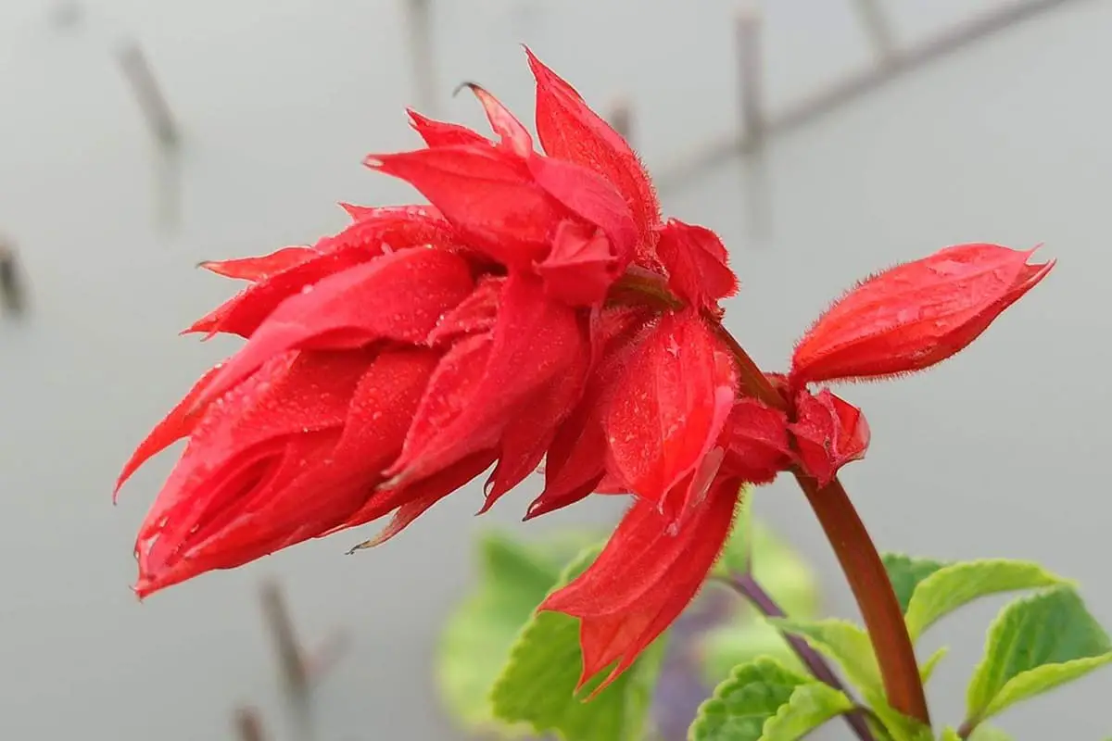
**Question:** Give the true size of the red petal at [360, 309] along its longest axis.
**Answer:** Roughly 2.0 centimeters.

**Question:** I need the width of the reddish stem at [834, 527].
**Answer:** Roughly 0.3 centimeters.

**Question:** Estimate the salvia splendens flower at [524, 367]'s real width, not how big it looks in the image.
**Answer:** Roughly 4.6 centimeters.

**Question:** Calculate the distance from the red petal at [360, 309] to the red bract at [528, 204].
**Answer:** Roughly 1.5 centimeters.

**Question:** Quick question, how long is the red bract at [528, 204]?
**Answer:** Roughly 2.0 centimeters.

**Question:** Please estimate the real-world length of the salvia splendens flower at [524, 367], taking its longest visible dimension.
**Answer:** Roughly 6.6 centimeters.

